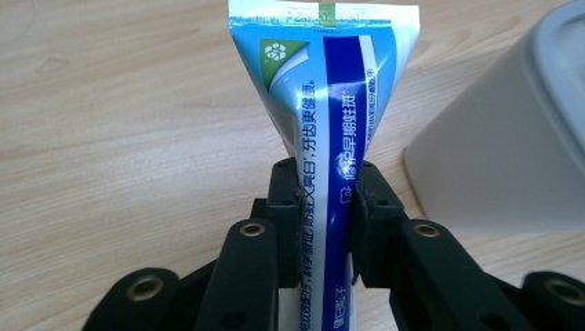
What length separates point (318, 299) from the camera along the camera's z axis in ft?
0.305

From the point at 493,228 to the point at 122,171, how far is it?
0.211 m

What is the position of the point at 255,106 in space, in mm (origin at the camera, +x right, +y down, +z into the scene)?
(-24, -40, 206)

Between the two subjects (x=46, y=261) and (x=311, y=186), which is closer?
(x=311, y=186)

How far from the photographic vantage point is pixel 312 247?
8.8cm

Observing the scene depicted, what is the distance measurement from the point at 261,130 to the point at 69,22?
0.530ft

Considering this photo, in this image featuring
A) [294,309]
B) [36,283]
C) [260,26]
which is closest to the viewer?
[260,26]

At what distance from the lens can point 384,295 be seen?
0.583 feet

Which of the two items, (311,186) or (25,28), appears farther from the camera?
(25,28)

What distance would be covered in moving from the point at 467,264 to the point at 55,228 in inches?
8.29

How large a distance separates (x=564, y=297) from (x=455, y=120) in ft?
0.310

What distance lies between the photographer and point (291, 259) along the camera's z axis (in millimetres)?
81

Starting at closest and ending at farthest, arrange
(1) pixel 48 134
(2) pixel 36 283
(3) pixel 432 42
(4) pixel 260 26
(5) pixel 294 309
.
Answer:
(4) pixel 260 26, (5) pixel 294 309, (2) pixel 36 283, (1) pixel 48 134, (3) pixel 432 42

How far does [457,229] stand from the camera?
173 mm

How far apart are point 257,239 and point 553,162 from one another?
9.7 cm

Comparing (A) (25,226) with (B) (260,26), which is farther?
(A) (25,226)

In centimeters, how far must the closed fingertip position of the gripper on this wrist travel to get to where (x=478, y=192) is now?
8.0

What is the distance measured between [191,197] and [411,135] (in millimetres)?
154

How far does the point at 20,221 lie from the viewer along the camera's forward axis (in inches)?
6.90

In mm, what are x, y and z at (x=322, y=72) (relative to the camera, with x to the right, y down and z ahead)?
(8, -23, 75)

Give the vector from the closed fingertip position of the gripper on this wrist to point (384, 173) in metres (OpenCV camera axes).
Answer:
(0.051, -0.001, 0.087)

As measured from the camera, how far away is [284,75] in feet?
0.243

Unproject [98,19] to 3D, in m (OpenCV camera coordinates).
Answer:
(-0.141, -0.106, 0.216)

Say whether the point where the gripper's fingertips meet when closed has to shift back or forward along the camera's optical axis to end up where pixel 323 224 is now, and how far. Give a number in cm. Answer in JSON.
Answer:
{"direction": "back", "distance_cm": 2.7}

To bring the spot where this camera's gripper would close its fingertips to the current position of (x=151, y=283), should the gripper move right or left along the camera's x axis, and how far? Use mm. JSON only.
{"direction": "left", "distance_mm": 39}

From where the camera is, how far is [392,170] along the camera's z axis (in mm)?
200

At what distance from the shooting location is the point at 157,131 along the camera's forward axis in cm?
19.6
